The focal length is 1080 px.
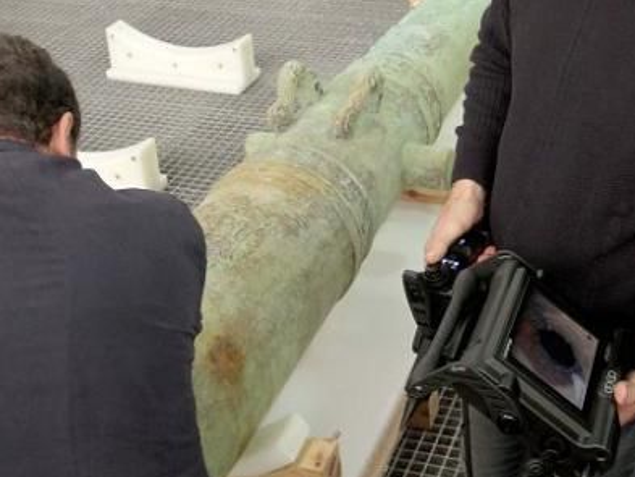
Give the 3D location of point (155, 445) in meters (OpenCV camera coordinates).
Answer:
(-0.19, 0.25, 1.38)

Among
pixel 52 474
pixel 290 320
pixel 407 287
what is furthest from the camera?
pixel 290 320

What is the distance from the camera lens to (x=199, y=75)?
13.7 feet

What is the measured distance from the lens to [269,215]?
220cm

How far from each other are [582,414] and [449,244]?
0.41 m

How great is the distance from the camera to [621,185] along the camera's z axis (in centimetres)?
147

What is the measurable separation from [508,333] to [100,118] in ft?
9.54

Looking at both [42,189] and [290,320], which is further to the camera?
[290,320]

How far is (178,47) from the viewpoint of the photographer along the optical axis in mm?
4214

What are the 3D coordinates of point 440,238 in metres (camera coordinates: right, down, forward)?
(0.19, 0.00, 1.70)

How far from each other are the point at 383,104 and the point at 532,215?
3.71 ft

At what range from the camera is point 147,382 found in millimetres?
1372

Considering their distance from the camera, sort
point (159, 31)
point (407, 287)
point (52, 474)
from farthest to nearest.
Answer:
point (159, 31)
point (407, 287)
point (52, 474)

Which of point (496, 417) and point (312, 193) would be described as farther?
point (312, 193)

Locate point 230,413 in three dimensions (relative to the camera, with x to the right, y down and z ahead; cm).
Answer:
(-15, 30, 196)

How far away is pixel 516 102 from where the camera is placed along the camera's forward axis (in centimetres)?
158

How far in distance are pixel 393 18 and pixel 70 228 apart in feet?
11.7

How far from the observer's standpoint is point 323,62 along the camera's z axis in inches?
170

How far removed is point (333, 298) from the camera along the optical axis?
7.49 ft

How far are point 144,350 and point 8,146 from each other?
0.32 m

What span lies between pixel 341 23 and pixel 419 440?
2570 millimetres

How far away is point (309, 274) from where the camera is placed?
7.10 feet

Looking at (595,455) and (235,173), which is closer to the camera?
(595,455)
